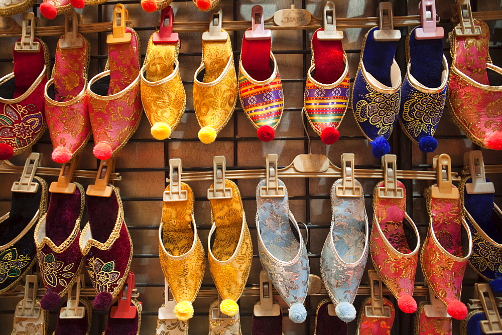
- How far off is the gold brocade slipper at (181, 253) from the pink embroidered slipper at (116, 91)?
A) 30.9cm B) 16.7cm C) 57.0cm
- A) 30.9cm
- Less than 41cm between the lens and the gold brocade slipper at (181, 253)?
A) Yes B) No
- B) No
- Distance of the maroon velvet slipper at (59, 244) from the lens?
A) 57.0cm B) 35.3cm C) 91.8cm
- C) 91.8cm
